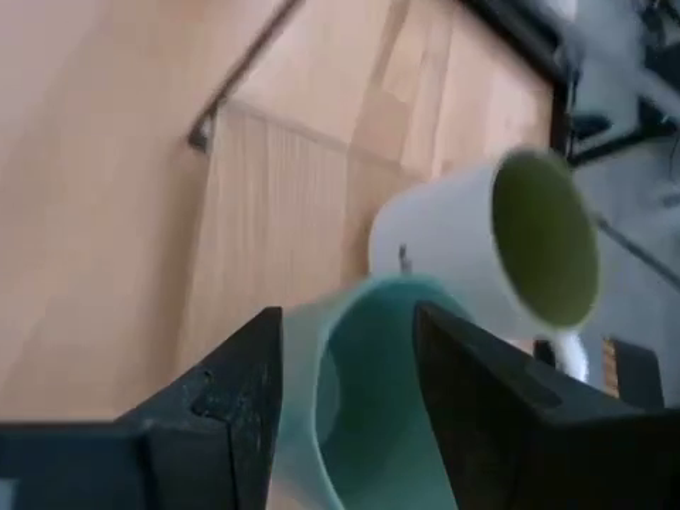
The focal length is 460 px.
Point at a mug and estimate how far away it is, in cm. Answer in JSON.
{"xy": [488, 228], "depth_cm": 20.5}
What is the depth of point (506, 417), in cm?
6.4
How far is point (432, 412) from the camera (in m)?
0.092
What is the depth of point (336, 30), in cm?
37.6
